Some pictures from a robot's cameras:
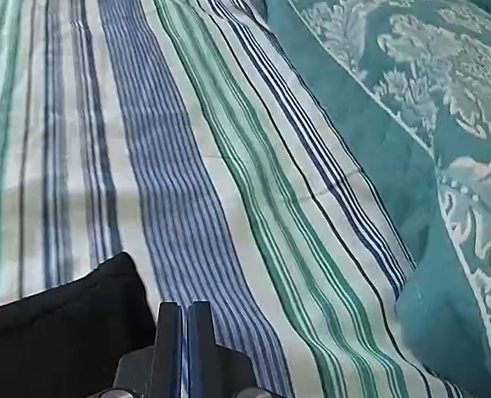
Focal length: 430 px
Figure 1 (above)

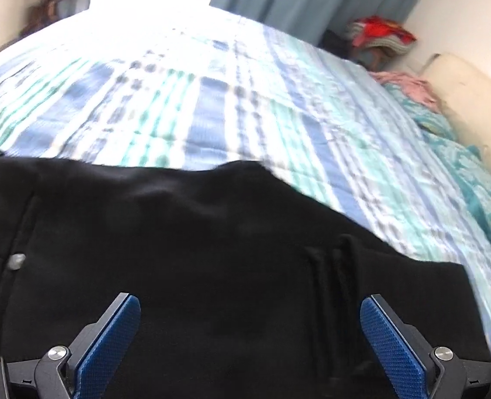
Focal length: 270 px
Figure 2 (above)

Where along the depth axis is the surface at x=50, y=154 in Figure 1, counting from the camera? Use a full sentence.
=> Along the camera's viewing axis, the surface at x=50, y=154 in Figure 1 is 28.0cm out.
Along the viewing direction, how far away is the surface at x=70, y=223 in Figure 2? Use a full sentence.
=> Seen from the camera, the surface at x=70, y=223 in Figure 2 lies at a depth of 16.3cm.
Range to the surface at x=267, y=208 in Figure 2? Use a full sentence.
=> The surface at x=267, y=208 in Figure 2 appears at a camera distance of 24.9cm.
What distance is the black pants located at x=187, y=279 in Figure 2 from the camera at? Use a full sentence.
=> The black pants located at x=187, y=279 in Figure 2 is at a depth of 17.4cm.
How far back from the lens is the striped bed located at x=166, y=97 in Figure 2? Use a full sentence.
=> The striped bed located at x=166, y=97 in Figure 2 sits 37.9cm from the camera.
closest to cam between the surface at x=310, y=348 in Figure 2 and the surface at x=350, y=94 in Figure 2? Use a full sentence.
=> When the surface at x=310, y=348 in Figure 2 and the surface at x=350, y=94 in Figure 2 are compared by distance to the camera, the closer is the surface at x=310, y=348 in Figure 2.
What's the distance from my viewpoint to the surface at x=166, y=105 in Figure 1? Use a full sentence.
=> Looking through the camera, the surface at x=166, y=105 in Figure 1 is about 35.1cm away.
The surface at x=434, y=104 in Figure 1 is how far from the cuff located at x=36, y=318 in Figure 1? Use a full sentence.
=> distance from the cuff located at x=36, y=318 in Figure 1 to the surface at x=434, y=104 in Figure 1 is roughly 29.9cm
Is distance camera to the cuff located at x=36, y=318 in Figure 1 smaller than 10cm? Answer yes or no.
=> No.
